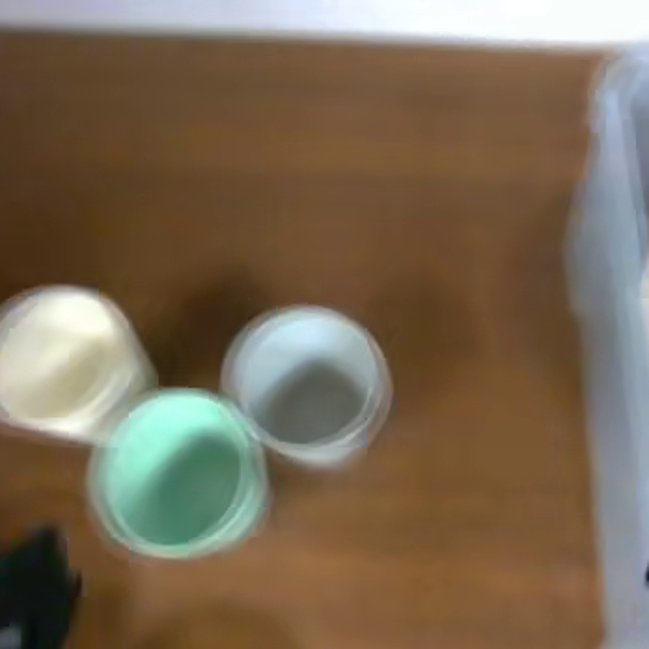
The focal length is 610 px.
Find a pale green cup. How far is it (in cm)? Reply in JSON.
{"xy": [178, 472], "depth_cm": 36.0}
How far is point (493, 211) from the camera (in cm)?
45.5
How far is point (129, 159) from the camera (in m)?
0.482
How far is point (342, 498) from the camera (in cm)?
36.8
